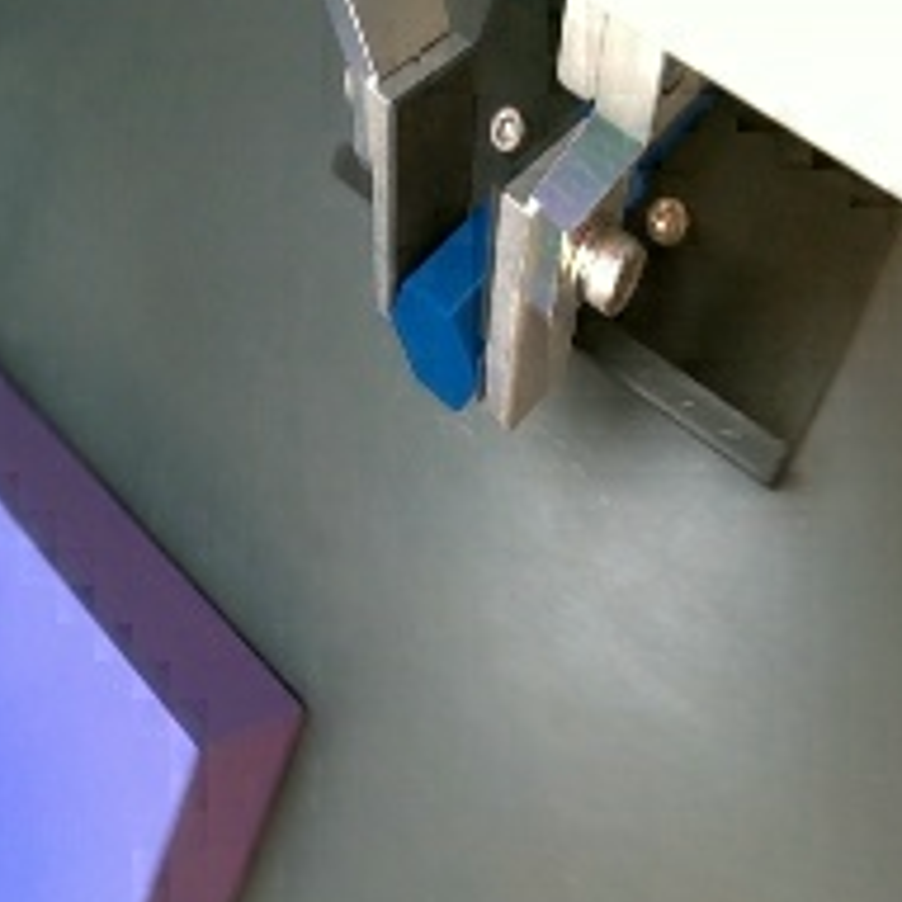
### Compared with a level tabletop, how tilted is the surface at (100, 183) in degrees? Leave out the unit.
0

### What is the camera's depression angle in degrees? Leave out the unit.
65

